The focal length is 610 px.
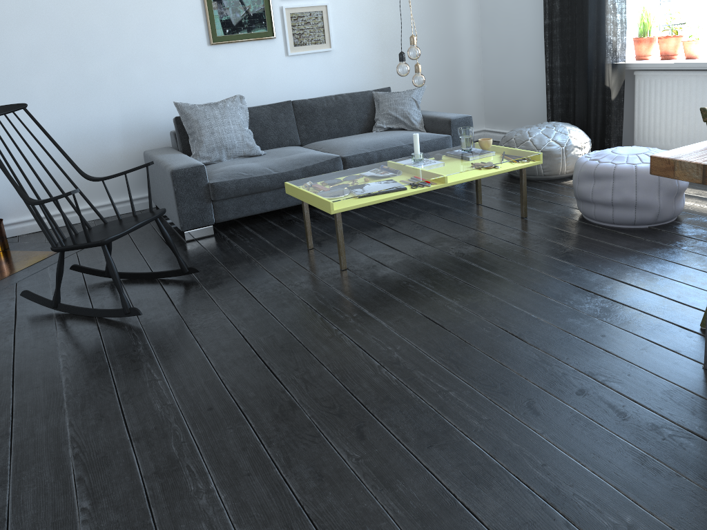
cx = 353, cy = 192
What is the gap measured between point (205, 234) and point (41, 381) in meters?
1.68

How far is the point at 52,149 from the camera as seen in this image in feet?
14.7

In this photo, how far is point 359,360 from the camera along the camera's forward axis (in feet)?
7.45

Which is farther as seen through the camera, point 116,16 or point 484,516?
point 116,16

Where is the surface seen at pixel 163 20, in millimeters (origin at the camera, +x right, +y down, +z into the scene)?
(-1464, -1326, 4678)

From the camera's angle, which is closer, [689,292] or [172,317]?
[689,292]

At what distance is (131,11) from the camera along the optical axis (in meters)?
4.56

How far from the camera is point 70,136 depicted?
14.8ft

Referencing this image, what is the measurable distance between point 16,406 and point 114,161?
2.76m

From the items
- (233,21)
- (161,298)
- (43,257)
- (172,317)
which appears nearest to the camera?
(172,317)

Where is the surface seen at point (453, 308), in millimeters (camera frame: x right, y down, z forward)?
(431, 496, 2609)

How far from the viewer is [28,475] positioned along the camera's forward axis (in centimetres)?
182

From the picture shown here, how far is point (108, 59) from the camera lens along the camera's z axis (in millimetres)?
4545

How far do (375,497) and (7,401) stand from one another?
1467 millimetres

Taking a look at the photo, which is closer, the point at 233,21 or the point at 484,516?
the point at 484,516

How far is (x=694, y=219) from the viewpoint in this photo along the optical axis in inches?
134

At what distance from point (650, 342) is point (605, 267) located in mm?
715

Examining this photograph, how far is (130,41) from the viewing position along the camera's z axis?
459 cm

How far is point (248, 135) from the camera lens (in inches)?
175

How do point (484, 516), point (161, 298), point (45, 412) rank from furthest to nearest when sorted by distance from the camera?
point (161, 298)
point (45, 412)
point (484, 516)

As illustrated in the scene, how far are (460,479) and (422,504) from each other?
13 centimetres

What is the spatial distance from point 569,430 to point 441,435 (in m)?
0.37

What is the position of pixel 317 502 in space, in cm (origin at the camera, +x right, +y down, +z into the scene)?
(-10, 81, 160)
